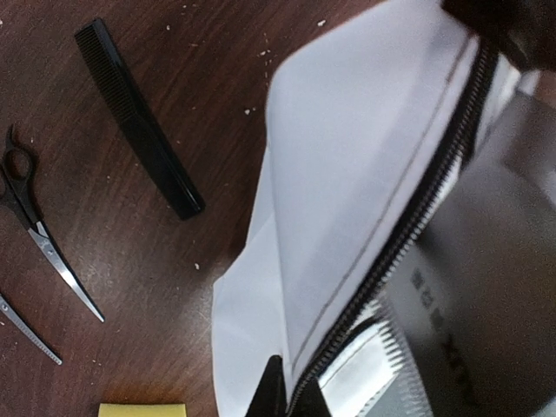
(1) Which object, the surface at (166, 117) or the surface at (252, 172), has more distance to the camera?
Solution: The surface at (252, 172) is farther.
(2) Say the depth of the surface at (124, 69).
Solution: About 6.6 inches from the camera.
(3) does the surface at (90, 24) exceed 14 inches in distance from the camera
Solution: no
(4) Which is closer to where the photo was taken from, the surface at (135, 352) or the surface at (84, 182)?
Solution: Closer: the surface at (84, 182)
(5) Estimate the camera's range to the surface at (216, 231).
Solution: Roughly 8.4 inches from the viewpoint.
